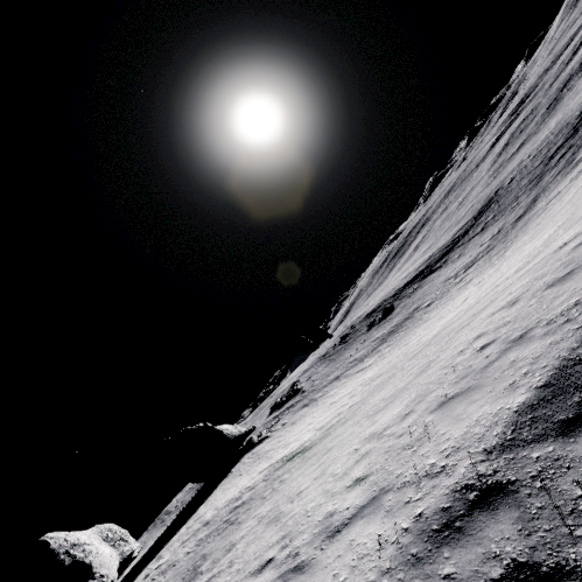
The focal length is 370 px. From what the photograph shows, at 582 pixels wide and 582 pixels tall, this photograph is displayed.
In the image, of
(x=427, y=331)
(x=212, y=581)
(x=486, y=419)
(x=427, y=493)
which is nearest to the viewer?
(x=427, y=493)

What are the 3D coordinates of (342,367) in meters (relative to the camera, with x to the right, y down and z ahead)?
(5.35, 8.07, 37.83)

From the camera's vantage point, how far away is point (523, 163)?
151 feet

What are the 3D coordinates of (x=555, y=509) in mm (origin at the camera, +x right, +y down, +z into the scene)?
(2686, 2218, 3591)

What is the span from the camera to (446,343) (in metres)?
12.1

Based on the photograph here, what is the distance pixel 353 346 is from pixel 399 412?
3498 cm

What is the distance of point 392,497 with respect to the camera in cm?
556

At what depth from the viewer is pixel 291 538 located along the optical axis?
717cm

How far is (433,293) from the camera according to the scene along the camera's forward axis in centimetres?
3730

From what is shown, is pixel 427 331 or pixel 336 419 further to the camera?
pixel 427 331

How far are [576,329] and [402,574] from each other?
15.1 feet

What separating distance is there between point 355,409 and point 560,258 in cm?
931

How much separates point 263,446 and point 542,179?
34762 mm

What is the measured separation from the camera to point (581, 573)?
9.80 feet

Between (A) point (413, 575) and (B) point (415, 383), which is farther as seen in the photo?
(B) point (415, 383)

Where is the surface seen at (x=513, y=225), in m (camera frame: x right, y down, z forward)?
(19.19, -5.46, 32.17)

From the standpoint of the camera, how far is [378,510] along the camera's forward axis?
5.54m

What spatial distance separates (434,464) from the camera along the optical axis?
5.46 metres

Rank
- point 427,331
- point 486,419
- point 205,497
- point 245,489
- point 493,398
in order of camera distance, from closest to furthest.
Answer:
point 486,419 < point 493,398 < point 245,489 < point 427,331 < point 205,497

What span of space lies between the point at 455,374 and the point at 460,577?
16.8 feet

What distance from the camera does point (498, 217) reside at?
128ft

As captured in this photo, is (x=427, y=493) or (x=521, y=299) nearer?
(x=427, y=493)

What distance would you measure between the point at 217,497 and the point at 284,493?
52.7ft
